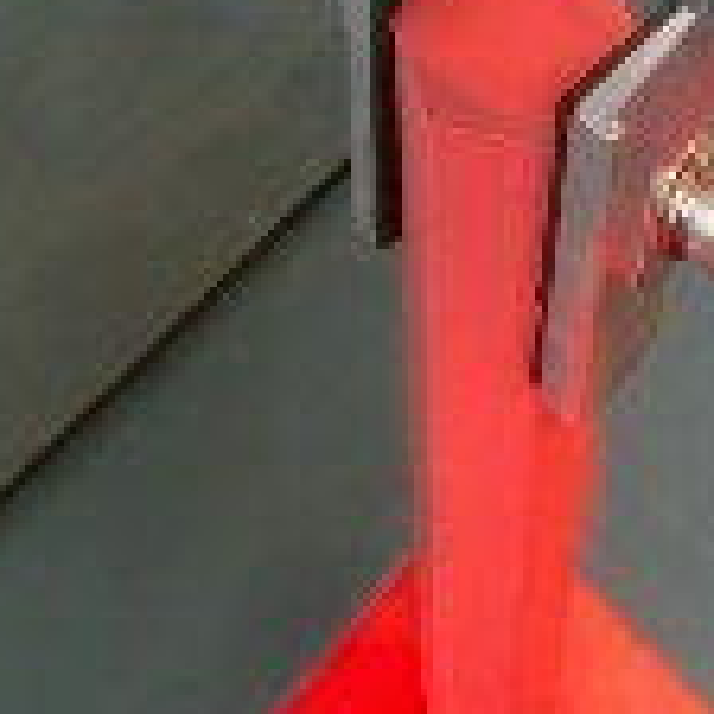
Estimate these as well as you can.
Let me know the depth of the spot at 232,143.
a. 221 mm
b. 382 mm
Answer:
b
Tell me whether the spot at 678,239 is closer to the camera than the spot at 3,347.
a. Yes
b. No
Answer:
a
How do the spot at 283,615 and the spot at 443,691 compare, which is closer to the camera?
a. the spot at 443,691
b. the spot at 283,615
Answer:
a
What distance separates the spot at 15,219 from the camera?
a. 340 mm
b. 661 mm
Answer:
a
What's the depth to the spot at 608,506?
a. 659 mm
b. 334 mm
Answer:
b
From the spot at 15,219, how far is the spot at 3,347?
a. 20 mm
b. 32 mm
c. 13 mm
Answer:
b
